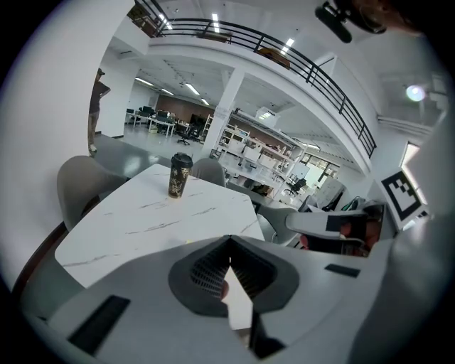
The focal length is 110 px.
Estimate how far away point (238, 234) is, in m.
0.426
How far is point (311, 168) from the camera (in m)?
4.695
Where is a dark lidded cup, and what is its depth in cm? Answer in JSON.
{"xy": [180, 174], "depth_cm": 40.1}
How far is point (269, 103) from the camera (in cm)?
290.0
